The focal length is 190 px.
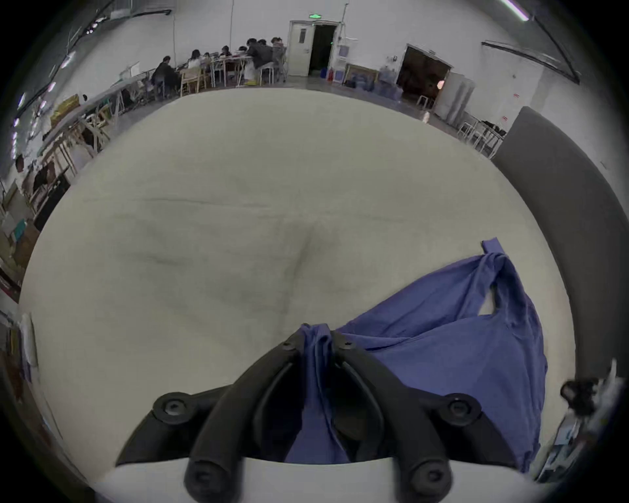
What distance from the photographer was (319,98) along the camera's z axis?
60.2 cm

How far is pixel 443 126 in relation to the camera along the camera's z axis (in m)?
3.503

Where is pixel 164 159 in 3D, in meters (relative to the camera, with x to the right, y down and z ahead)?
(-0.316, -0.195, 0.276)

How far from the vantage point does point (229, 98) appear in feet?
1.788

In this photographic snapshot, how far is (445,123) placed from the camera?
12.846 ft

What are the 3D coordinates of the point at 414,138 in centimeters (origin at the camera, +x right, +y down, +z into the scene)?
(33.3, -38.1, 48.8)

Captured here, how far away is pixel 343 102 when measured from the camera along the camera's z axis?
0.610 m

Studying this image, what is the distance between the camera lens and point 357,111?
1.785 feet

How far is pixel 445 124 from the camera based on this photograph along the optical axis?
380.5cm

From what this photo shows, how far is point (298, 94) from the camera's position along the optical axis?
615 mm

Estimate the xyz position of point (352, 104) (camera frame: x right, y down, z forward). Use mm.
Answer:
(158, -620, 612)

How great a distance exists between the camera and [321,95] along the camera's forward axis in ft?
2.089
